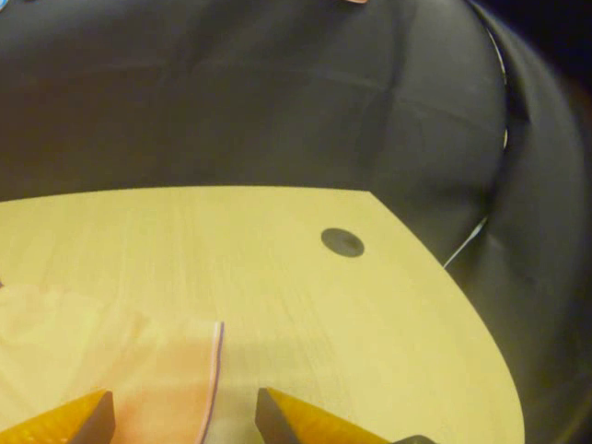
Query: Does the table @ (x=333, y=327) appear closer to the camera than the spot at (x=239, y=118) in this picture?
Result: yes
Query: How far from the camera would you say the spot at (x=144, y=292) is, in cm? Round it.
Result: 21
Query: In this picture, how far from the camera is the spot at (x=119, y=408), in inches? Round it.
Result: 5
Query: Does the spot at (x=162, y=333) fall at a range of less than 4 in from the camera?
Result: no
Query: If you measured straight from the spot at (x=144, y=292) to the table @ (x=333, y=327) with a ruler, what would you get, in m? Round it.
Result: 0.16
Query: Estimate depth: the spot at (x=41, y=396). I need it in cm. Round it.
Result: 10
